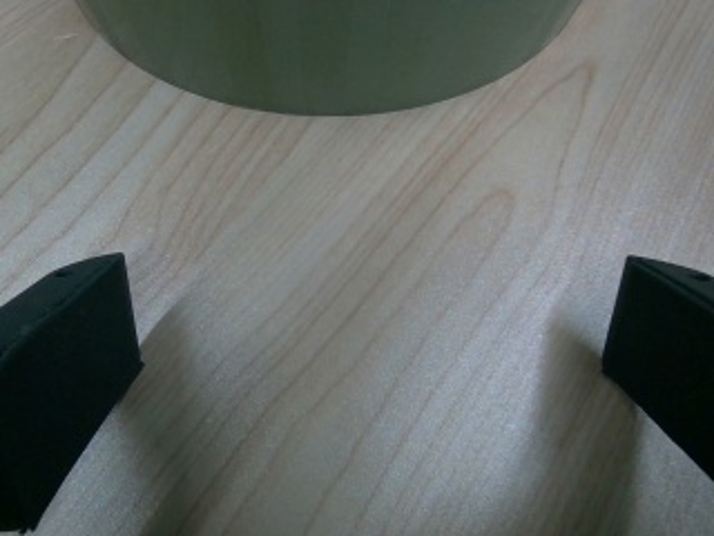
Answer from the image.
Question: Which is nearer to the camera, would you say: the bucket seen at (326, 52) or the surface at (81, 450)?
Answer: The surface at (81, 450)

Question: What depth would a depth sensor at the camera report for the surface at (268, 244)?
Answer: Approx. 106 mm

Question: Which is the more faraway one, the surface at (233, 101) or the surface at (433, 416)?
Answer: The surface at (233, 101)

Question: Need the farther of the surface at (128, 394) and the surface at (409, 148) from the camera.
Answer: The surface at (409, 148)

